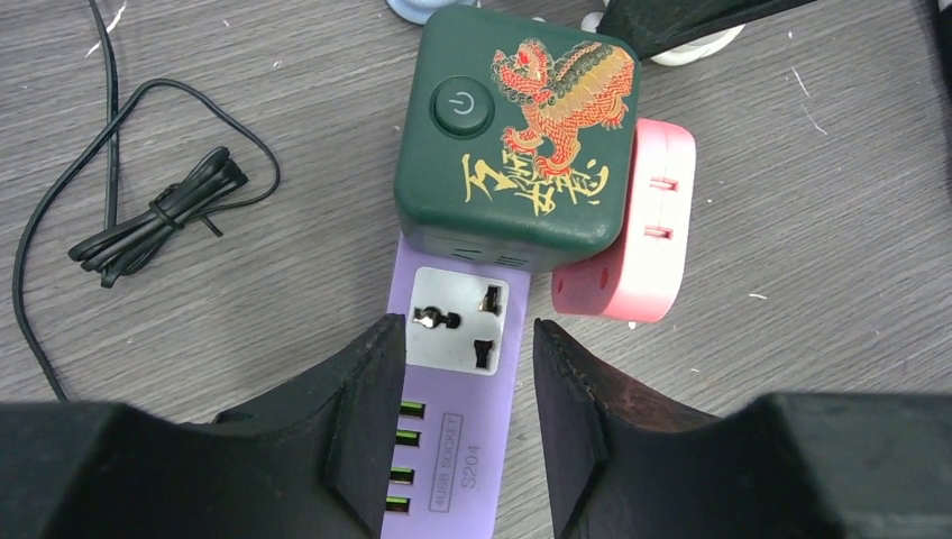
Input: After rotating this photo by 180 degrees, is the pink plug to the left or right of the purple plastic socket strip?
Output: left
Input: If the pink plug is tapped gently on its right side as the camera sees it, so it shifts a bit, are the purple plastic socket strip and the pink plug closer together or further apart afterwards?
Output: closer together
